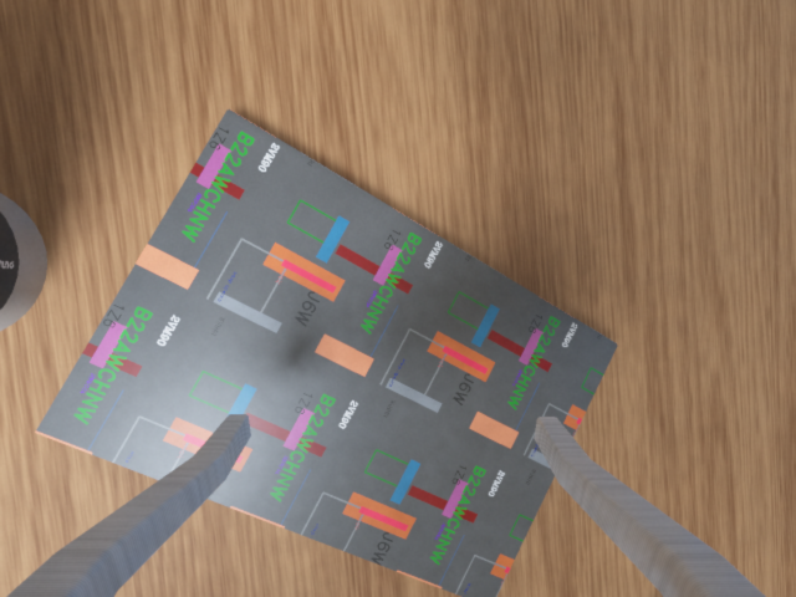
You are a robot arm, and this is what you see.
closer to TCP (the book/pixel (603, 185)):
the book
closer to TCP (pixel (576, 203)/pixel (409, 496)):
pixel (409, 496)
